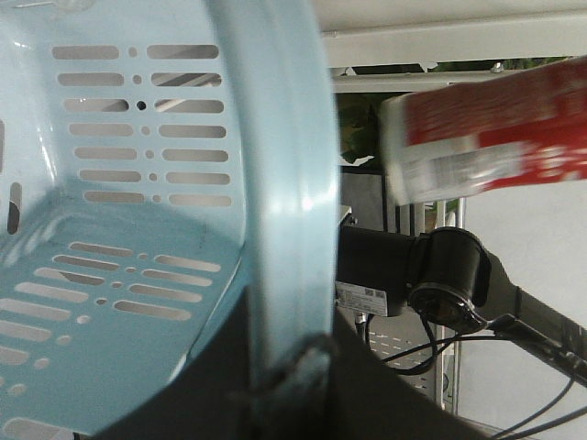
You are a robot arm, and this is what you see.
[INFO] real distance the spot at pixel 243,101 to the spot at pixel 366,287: 438 millimeters
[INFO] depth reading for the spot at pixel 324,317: 80 millimeters
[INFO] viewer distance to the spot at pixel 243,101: 70 millimeters
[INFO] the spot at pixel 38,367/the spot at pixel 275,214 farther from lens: the spot at pixel 38,367
